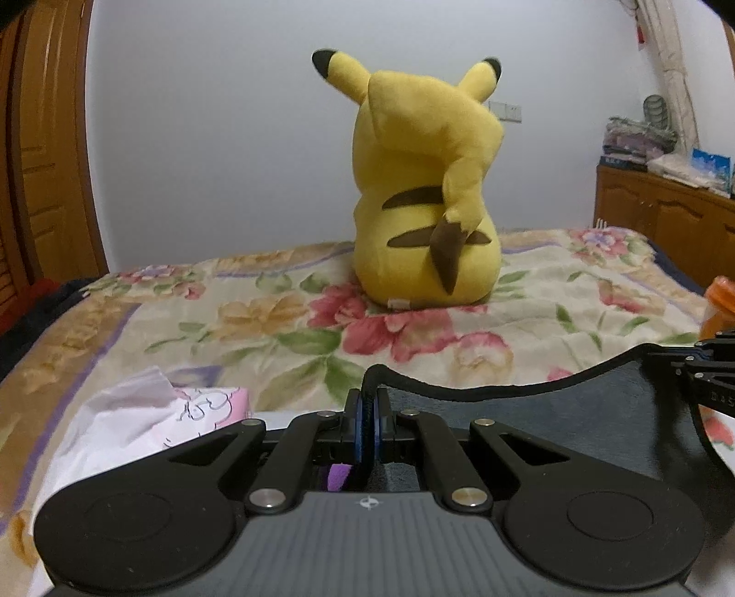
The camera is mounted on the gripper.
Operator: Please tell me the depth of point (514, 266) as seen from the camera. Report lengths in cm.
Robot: Maybe 63.9 centimeters.
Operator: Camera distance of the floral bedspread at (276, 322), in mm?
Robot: Estimated at 485 millimeters.
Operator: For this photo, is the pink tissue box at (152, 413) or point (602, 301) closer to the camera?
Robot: The pink tissue box at (152, 413) is closer to the camera.
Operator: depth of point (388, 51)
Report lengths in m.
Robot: About 1.114 meters.
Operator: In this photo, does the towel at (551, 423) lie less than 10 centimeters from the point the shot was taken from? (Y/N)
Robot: N
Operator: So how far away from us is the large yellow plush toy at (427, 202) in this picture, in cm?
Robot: Maybe 44.7 centimeters.
